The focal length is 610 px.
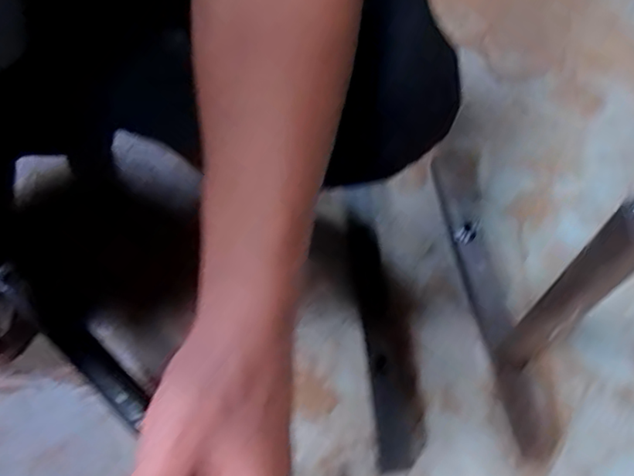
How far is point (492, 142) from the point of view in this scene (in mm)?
698

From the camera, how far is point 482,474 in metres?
0.546

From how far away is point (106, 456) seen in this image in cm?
60.1

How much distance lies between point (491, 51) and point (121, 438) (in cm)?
59.8

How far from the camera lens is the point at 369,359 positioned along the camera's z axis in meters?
0.602

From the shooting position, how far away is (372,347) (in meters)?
0.605

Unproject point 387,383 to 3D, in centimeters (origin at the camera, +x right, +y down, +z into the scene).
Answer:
(7.1, 14.3, 59.2)

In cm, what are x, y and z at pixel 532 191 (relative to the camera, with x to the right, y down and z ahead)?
(23.5, -5.1, 64.0)

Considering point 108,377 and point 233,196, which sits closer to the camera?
point 233,196

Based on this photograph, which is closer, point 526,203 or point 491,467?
point 491,467

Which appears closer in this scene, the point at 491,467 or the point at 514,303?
the point at 491,467

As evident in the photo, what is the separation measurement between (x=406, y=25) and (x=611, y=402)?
42.8 centimetres

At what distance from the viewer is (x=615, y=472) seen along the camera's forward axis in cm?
54.2

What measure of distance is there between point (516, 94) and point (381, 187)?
0.208m

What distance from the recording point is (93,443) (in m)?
0.607

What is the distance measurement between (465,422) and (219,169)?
389 millimetres

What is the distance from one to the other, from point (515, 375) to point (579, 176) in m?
0.253

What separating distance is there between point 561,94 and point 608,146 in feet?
0.283

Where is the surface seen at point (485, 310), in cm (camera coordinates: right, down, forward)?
(17.3, 7.5, 60.8)

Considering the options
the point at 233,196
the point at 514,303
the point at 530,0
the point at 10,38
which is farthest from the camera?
the point at 530,0

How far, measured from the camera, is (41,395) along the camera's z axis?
2.052ft

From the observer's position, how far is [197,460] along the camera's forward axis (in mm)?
250

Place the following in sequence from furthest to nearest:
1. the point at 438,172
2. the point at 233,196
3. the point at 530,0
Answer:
the point at 530,0, the point at 438,172, the point at 233,196
